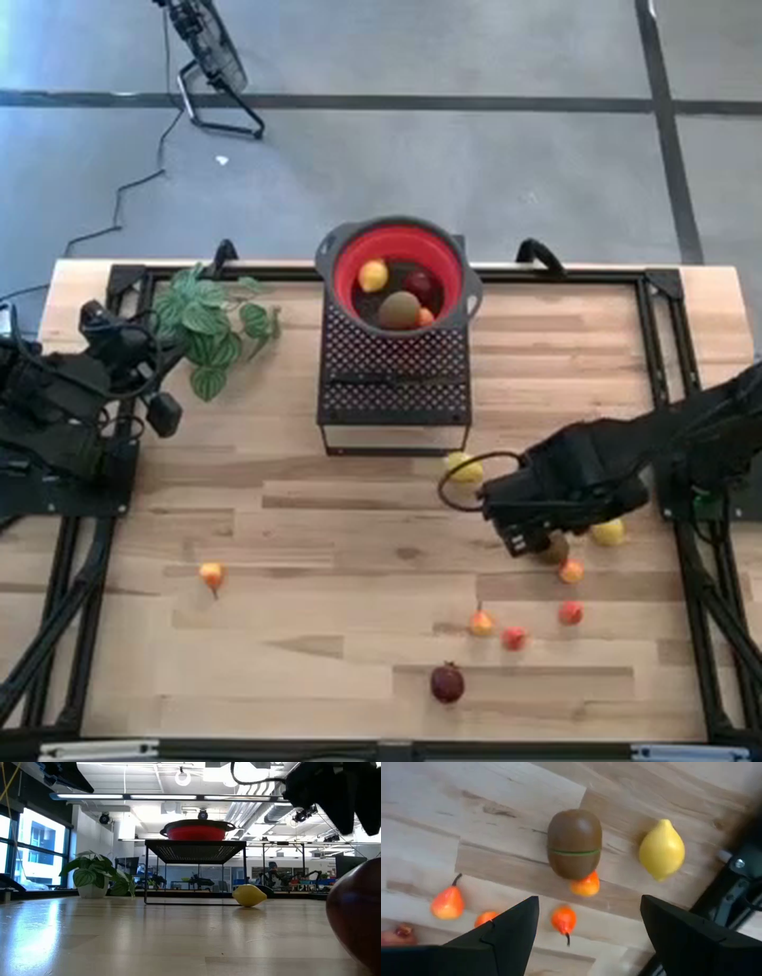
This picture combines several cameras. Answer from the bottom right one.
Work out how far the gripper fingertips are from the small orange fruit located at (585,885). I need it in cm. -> 9.5cm.
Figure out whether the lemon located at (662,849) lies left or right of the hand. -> Right.
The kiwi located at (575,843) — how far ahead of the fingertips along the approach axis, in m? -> 0.070m.
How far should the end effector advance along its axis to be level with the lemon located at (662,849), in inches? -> 3.5in.
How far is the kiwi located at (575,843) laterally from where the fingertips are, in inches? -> 0.4in left.
